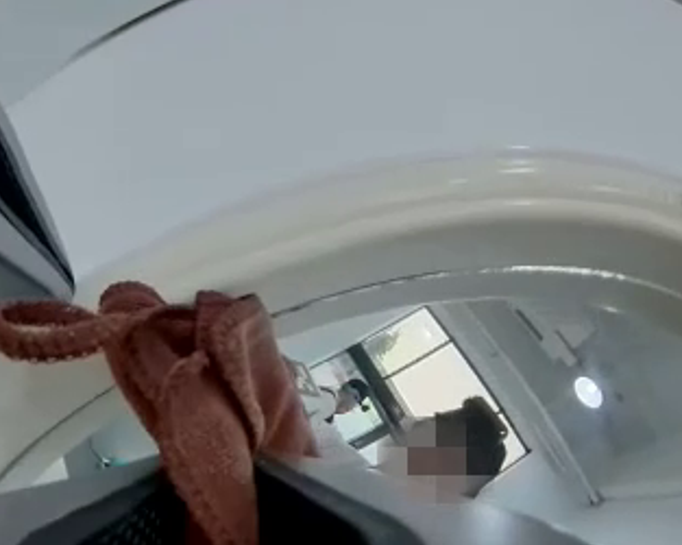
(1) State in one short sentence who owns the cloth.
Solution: The photo can't show who owns the cloth.
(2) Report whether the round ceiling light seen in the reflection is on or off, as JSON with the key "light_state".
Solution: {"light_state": "on"}
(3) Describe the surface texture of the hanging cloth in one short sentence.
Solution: The cloth looks soft and fuzzy, like terry towelling.
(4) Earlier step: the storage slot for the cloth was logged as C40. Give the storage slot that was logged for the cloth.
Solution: Slot C40
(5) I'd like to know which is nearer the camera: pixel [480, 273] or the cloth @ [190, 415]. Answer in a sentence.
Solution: The cloth @ [190, 415] is nearer the lens.
